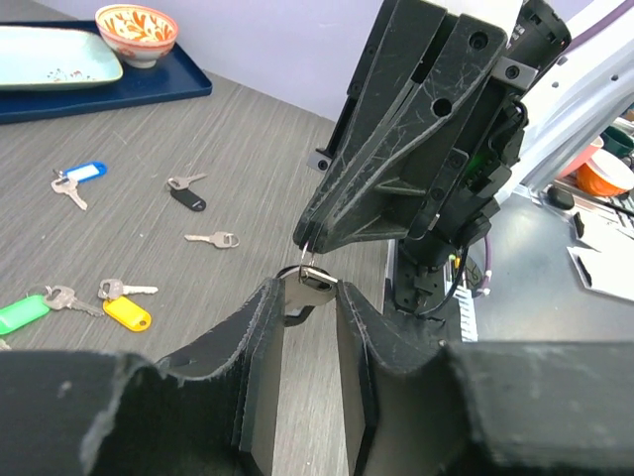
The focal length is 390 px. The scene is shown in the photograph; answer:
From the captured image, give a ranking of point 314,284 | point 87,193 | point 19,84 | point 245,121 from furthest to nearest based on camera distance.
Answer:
point 245,121
point 19,84
point 87,193
point 314,284

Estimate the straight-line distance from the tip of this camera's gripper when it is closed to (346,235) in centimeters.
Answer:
2.6

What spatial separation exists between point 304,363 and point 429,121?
0.30 metres

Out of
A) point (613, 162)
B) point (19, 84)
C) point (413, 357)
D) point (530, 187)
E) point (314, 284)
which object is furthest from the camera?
point (613, 162)

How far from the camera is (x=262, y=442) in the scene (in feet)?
0.28

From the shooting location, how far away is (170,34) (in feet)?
1.98

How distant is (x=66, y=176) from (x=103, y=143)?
7.4cm

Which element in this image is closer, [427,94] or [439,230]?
[427,94]

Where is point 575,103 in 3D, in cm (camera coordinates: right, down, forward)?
(24.4, -12.9, 36.5)

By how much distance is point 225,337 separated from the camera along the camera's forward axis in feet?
0.29

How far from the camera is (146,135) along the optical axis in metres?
0.52

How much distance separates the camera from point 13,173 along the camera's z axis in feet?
1.38

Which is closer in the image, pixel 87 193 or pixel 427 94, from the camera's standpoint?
pixel 427 94

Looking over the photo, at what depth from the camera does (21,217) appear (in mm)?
392

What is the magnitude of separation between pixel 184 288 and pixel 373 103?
12.07 inches

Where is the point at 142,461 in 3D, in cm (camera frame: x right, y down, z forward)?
(-1.6, 2.0, 3.6)

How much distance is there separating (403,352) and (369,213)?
0.10 metres

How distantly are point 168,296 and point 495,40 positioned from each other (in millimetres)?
351

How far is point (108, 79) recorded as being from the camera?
0.53 metres

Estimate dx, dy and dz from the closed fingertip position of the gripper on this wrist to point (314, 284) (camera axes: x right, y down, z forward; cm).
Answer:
(0.2, -0.1, 0.1)

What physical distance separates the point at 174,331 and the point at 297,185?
0.27 metres

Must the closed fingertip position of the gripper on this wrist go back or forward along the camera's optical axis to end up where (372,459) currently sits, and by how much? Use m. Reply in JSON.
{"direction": "back", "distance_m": 0.077}

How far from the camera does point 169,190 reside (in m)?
0.48

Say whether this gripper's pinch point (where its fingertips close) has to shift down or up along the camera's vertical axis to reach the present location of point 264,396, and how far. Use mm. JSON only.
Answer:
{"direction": "down", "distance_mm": 17}

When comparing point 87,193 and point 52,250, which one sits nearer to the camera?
point 52,250

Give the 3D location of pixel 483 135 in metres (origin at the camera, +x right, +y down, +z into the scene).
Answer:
(0.085, -0.054, 0.199)

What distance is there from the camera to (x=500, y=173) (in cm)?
30.6
